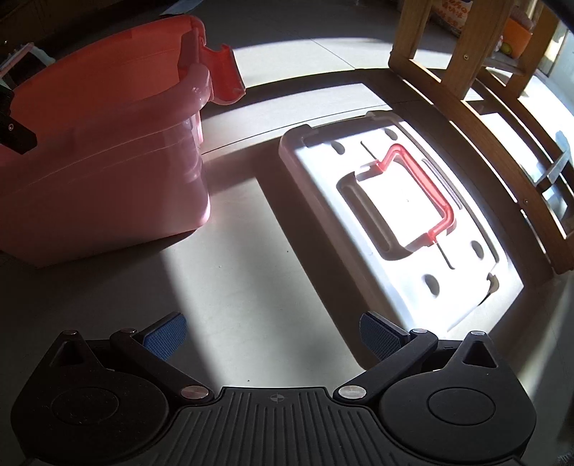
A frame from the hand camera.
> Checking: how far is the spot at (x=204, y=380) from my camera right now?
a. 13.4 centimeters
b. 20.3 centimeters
b
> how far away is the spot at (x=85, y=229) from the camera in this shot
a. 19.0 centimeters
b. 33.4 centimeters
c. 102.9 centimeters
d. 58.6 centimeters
a
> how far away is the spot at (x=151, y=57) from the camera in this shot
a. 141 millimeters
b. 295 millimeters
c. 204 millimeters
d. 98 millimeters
c
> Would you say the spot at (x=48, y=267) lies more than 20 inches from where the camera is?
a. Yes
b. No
b
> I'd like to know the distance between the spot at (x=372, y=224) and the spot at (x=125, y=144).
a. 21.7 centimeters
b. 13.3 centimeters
a
